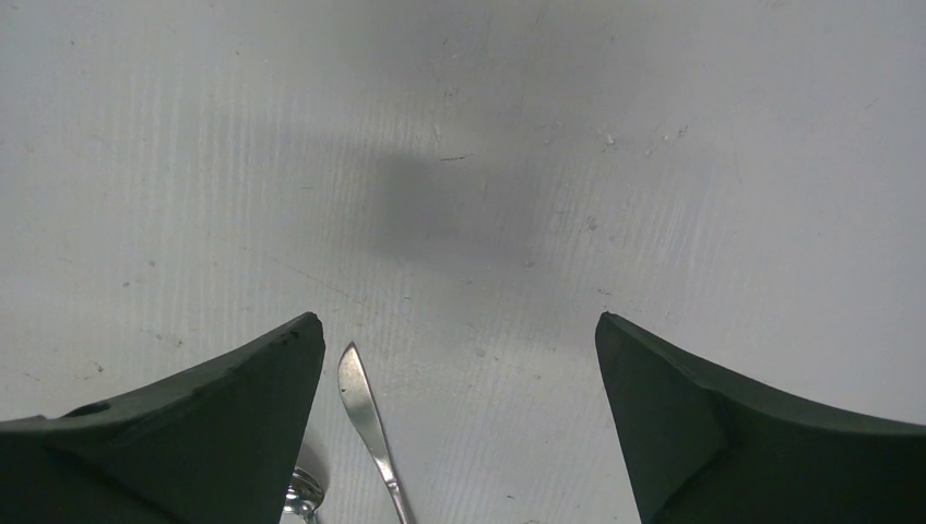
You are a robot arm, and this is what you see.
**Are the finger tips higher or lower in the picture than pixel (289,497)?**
higher

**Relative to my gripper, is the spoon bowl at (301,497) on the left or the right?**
left

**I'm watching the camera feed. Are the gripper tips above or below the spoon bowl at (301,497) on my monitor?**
above

